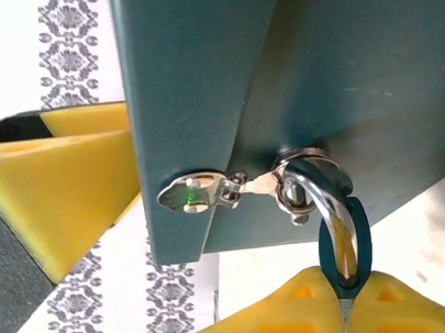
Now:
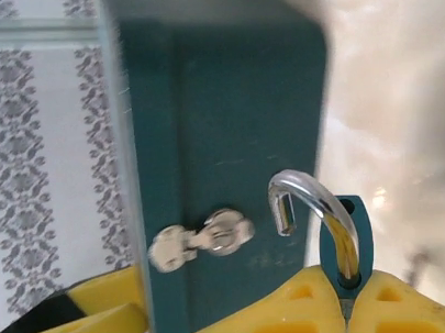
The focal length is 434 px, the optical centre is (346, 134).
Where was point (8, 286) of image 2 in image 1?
[43, 83]
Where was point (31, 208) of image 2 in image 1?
[75, 5]
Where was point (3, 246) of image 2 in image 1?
[42, 39]
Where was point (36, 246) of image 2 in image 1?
[76, 49]
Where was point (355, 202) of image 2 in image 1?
on the gripper
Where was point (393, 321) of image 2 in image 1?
on the gripper
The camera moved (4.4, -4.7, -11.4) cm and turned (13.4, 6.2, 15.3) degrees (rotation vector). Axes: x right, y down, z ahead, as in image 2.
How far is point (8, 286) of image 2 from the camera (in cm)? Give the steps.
Match in image 1: (43, 83)
Lens distortion: too large to triangulate
Depth by eye ≈ 64.3 cm
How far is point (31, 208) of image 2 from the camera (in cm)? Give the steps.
Match in image 1: (75, 5)
Lens distortion: too large to triangulate
Depth by eye ≈ 67.6 cm
